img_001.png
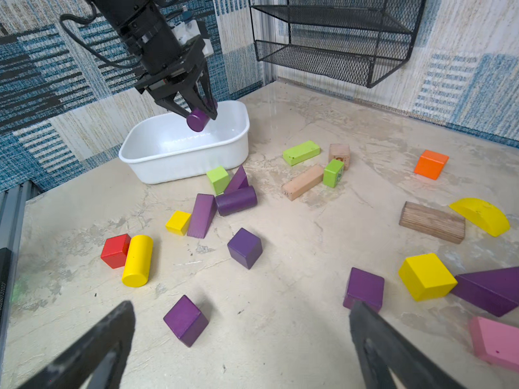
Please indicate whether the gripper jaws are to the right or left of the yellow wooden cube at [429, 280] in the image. left
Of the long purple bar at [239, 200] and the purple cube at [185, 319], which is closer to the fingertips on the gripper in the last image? the purple cube
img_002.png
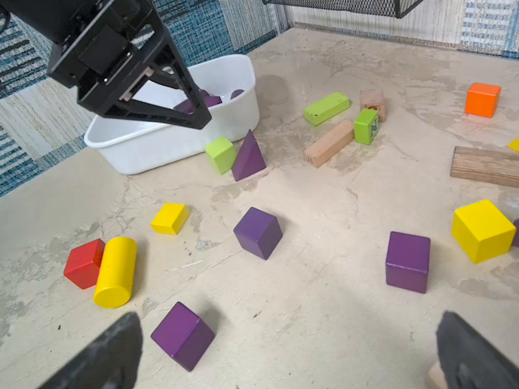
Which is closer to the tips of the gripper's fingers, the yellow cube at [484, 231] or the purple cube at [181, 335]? the purple cube
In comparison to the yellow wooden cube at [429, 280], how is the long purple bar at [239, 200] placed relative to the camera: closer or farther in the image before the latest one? farther
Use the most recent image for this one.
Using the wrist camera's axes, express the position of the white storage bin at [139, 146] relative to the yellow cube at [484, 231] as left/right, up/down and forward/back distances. 344 millimeters to the left, 69 millimeters up, 170 millimeters forward
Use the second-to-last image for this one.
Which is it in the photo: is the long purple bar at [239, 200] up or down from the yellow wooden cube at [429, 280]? up
